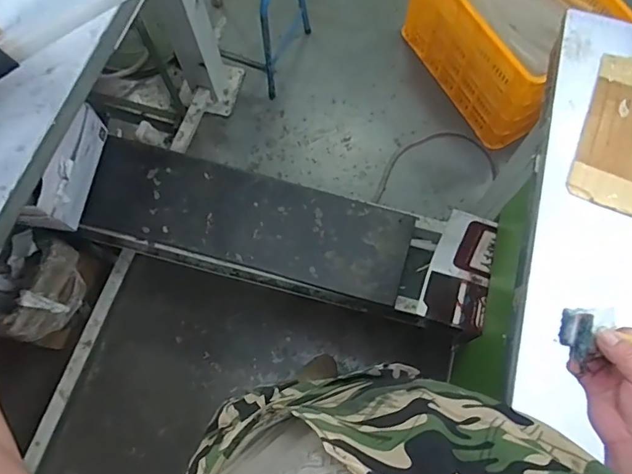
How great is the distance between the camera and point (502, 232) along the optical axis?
46.34 inches

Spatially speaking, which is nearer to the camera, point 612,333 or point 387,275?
point 612,333

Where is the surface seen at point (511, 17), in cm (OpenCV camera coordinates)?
(64.0, -71.3, 157.7)

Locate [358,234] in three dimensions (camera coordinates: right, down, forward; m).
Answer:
(0.115, -0.005, 1.277)

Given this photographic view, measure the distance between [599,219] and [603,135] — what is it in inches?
6.06

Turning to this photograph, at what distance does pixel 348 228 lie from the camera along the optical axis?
1.28 m

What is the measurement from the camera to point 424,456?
0.26 metres

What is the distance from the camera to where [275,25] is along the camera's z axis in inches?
73.17

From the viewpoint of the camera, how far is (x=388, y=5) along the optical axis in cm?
193.7

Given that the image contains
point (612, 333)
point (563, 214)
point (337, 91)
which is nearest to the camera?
point (612, 333)

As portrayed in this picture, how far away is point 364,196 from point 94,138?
0.84 meters

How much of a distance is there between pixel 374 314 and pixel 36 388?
98.2cm

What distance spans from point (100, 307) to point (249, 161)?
0.68 m

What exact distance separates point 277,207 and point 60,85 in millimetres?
751

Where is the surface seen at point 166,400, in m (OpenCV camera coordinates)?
(-0.449, 0.498, 1.494)

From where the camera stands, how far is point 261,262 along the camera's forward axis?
4.107 ft

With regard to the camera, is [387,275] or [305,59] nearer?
[387,275]

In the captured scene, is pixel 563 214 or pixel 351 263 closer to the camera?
pixel 563 214

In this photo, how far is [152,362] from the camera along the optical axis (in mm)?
1519

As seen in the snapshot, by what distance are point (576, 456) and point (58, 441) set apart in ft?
4.83

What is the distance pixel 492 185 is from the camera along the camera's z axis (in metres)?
1.55

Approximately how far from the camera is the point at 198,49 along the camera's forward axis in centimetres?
155.6

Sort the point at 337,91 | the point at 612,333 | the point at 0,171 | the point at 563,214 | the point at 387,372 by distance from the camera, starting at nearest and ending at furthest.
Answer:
1. the point at 612,333
2. the point at 0,171
3. the point at 387,372
4. the point at 563,214
5. the point at 337,91
